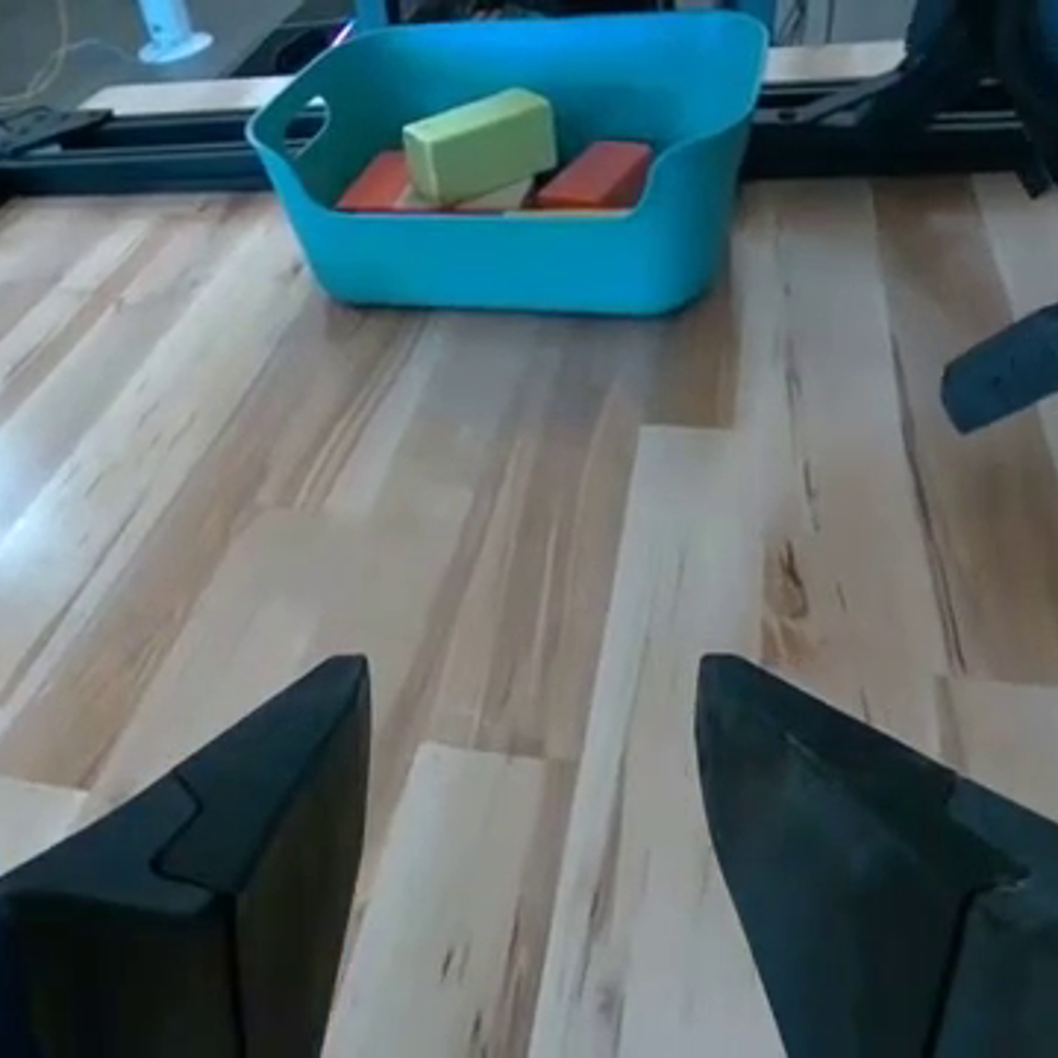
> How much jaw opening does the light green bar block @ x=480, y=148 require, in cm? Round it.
4 centimeters or so.
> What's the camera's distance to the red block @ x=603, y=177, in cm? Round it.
42 centimeters.
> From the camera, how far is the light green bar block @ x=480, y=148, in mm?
Somewhere near 410 millimeters.
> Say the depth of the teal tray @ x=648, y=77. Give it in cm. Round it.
Approximately 43 centimeters.
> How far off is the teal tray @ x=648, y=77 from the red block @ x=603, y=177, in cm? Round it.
It comes to 6 centimeters.
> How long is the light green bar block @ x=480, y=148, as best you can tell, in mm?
Probably 64 millimeters.
